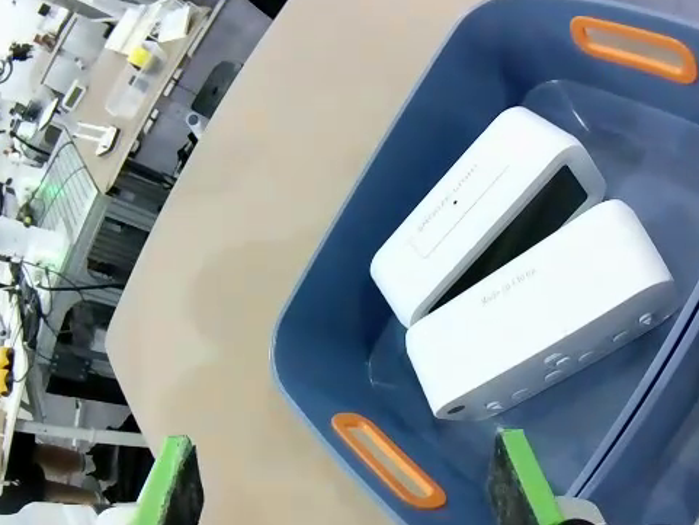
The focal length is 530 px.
**Along the viewing direction, how far away is point (x=473, y=432)?
(A) 12.0 inches
(B) 17.4 inches
(C) 8.3 inches**
A

**Check which of point (x=676, y=364) and point (x=301, y=54) is farther from the camera.
(A) point (x=676, y=364)
(B) point (x=301, y=54)**
B

**What's the distance from my viewpoint to point (x=621, y=112)?
(A) 11.8 inches
(B) 7.1 inches**
A

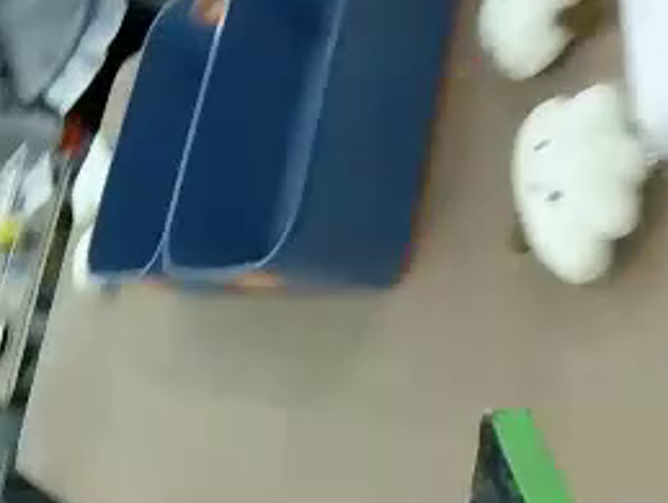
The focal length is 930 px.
**Along the viewing direction, how far away is point (x=45, y=377)?
(A) 47.6 inches
(B) 12.5 inches
(C) 19.5 inches
(D) 30.5 inches**
A

**Check which of point (x=651, y=179) and point (x=107, y=331) is farther from the camera.
(A) point (x=651, y=179)
(B) point (x=107, y=331)**
B

**What's the distance from my viewpoint to point (x=176, y=470)?
(A) 14.7 inches
(B) 31.8 inches
(C) 68.7 inches
(D) 148.4 inches**
B

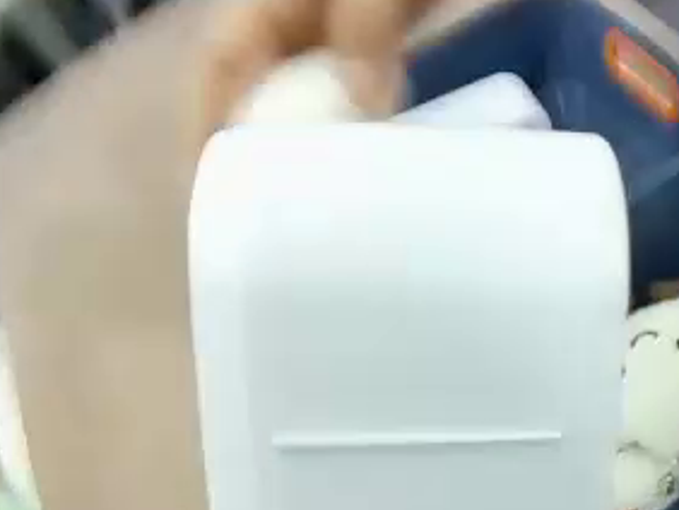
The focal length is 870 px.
**Along the viewing direction, how far away is point (x=538, y=265)?
(A) 1.8 inches
(B) 3.4 inches**
B

**Check which of point (x=499, y=251) and point (x=107, y=301) is farther from the camera.
(A) point (x=107, y=301)
(B) point (x=499, y=251)**
A

**What's the distance from my viewpoint to point (x=172, y=439)?
(A) 22.9 inches
(B) 37.9 inches**
A

